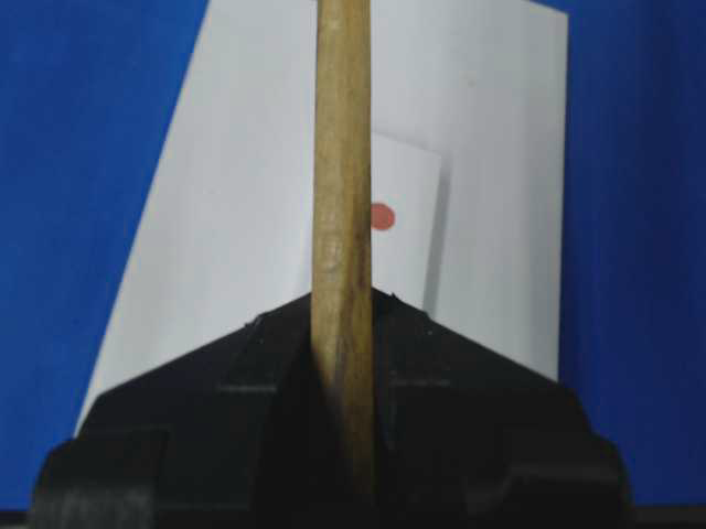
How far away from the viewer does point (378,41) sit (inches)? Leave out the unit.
17.3
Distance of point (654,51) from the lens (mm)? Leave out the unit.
497
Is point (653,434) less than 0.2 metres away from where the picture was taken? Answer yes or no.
No
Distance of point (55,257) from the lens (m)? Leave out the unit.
0.337
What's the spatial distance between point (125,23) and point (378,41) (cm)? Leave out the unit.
14.8
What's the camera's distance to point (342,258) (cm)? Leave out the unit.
12.6
